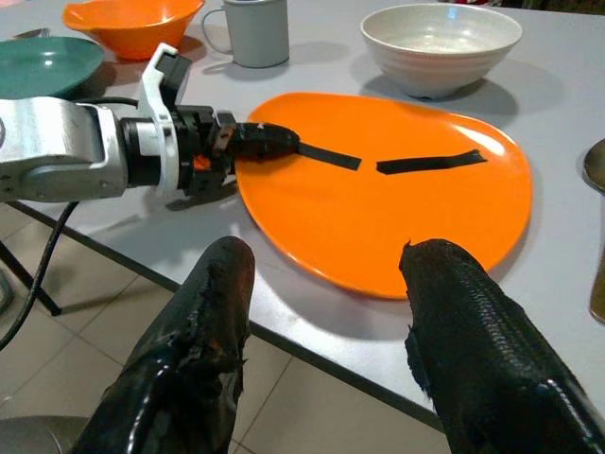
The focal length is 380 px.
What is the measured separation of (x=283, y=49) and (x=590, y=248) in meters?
0.399

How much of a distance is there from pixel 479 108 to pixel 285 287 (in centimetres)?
29.2

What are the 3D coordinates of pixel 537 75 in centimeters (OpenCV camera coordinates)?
(27.4, -17.3, 44.3)

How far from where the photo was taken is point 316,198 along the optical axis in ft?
0.972

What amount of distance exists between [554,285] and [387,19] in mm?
345

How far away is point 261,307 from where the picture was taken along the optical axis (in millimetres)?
237

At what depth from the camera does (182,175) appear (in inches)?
10.34

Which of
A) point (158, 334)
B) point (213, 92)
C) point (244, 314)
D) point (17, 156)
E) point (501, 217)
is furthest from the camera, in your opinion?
point (213, 92)

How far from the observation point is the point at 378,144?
34.6 cm

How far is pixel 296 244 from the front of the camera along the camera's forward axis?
25.2 cm

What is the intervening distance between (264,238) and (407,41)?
0.325m

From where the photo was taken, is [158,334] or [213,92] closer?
[158,334]

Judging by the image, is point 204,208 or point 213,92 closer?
point 204,208

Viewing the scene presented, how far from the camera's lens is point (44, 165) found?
209mm

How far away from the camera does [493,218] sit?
0.271 meters

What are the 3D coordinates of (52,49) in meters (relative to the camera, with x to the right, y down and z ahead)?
(-0.335, -0.234, 0.514)

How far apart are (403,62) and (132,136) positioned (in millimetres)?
261

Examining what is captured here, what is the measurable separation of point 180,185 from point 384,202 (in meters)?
0.150

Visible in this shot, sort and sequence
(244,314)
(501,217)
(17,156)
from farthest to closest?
(501,217), (17,156), (244,314)

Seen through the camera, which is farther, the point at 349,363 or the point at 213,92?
the point at 213,92

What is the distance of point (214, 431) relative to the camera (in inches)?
2.56

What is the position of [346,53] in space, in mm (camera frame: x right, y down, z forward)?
(60, -228, 513)

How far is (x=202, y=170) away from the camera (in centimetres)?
26.6
